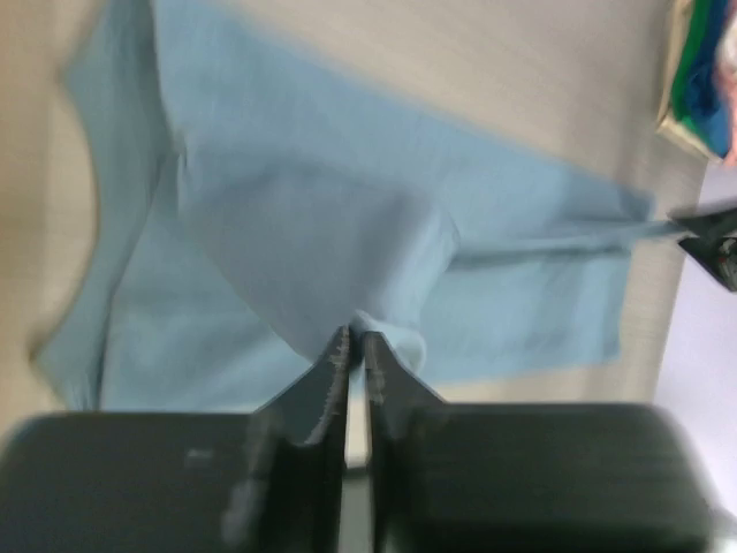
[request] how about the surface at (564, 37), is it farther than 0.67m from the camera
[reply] No.
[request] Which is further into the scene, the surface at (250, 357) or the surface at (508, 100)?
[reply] surface at (508, 100)
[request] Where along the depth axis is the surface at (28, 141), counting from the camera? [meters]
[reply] 0.23
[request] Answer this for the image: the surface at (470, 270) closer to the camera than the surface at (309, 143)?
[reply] No.
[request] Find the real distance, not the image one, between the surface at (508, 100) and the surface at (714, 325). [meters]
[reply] 0.57
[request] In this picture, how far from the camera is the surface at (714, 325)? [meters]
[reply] 0.73
